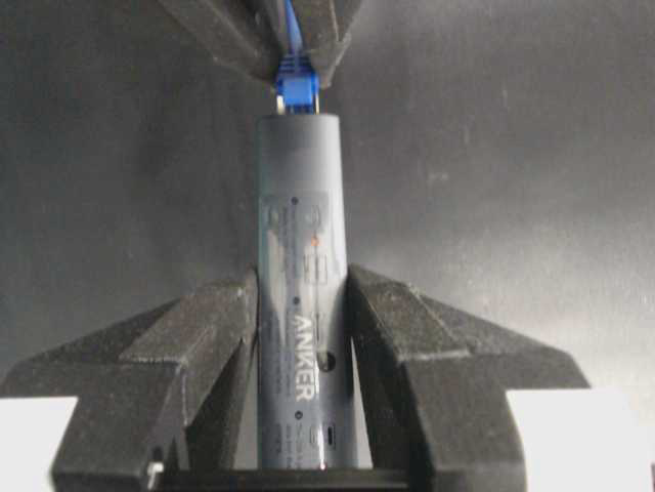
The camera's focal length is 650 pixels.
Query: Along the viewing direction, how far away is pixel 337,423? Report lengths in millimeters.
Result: 144 millimeters
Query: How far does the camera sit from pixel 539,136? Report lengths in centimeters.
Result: 21.0 centimeters
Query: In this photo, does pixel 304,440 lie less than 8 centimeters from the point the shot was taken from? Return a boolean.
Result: false
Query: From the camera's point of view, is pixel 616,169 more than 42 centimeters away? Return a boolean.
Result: false
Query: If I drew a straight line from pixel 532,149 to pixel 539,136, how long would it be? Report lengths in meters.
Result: 0.005 meters
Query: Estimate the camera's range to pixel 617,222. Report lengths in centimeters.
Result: 21.0 centimeters
